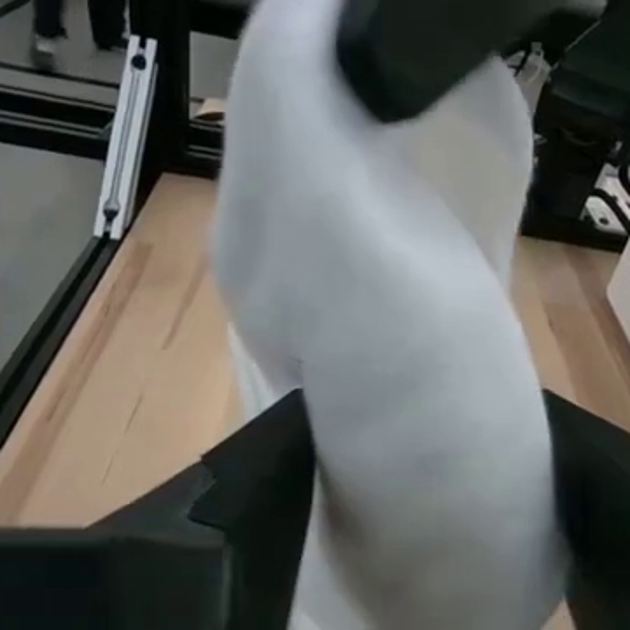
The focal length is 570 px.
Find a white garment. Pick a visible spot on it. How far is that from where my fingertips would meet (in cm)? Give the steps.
Where the fingertips would meet: at (416, 414), depth ≈ 10.9 cm
White garment: at (366, 219), depth ≈ 6.6 cm
Ahead = object depth − fingertip depth = 6.6 − 10.9 = -4.3 cm
Right of the fingertips ≈ -1.0 cm
Down from the fingertips ≈ -3.0 cm
Distance = √(ahead² + right² + down²) = √((-4.3)² + (-1.0)² + (-3.0)²) = 5.3 cm
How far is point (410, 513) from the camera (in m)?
0.077
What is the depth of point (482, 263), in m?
0.075
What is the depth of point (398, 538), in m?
0.079
